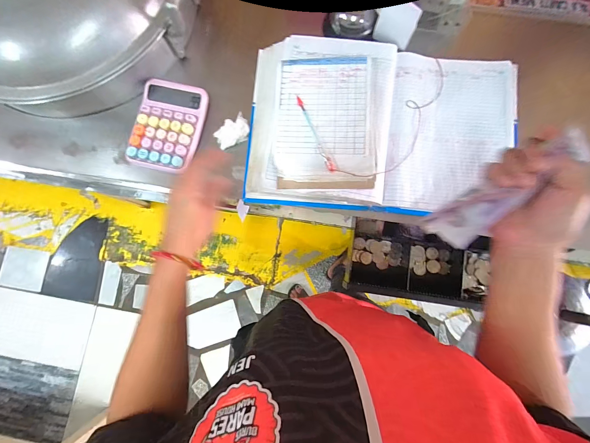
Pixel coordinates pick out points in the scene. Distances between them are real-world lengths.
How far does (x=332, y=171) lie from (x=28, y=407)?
1820 mm

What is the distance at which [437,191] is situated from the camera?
1.453 feet

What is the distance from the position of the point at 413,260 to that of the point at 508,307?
26.1 cm

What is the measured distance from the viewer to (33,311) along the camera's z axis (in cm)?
153.7

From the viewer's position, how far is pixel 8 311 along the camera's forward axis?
4.829ft

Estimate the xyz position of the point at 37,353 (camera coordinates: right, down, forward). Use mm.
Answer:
(-1418, 729, 1522)

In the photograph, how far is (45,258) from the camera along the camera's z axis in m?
1.442

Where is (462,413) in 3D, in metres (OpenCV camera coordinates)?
(0.110, 0.126, 0.181)

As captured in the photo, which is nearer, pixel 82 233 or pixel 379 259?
pixel 379 259

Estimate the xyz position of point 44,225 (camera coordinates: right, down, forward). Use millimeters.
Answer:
(-1295, 18, 1427)

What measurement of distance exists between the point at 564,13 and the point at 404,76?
337 mm

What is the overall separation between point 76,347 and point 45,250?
610mm

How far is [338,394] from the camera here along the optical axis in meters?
0.207

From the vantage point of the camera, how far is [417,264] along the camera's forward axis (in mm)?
564

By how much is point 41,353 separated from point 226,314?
1.138 metres

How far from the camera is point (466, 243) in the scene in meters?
0.282

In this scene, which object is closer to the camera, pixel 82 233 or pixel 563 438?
pixel 563 438

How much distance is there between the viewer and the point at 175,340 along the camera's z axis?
13.73 inches

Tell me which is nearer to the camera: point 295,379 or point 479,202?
point 295,379

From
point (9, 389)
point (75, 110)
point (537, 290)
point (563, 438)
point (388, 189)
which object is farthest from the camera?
point (9, 389)

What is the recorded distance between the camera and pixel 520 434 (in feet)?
0.579

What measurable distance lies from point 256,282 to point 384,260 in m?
0.906

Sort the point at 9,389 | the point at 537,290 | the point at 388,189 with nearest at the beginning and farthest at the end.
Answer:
the point at 537,290
the point at 388,189
the point at 9,389
